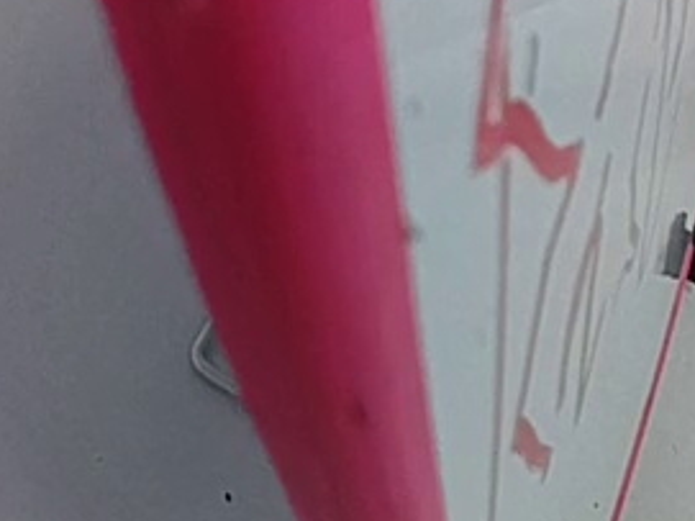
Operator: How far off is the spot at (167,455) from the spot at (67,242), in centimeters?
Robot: Looks like 8.5cm.
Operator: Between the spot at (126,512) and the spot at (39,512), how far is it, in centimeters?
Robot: I'd say 2.7cm.
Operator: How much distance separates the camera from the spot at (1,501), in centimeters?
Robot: It's 24.2cm away.
